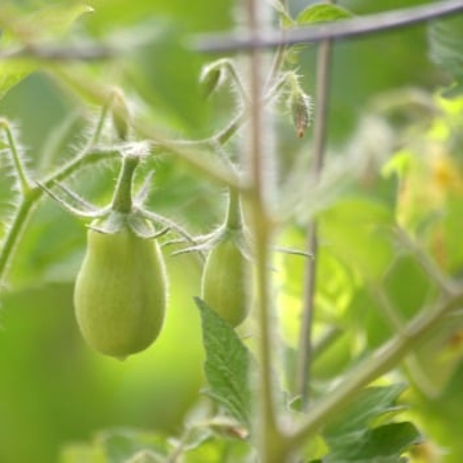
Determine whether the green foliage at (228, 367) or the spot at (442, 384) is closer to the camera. The green foliage at (228, 367)
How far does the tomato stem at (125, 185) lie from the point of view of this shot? 50.1cm
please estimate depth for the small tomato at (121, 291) 49.5cm
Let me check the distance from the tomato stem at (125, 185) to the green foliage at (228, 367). 4.9cm
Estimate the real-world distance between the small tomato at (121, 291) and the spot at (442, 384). 16.6cm
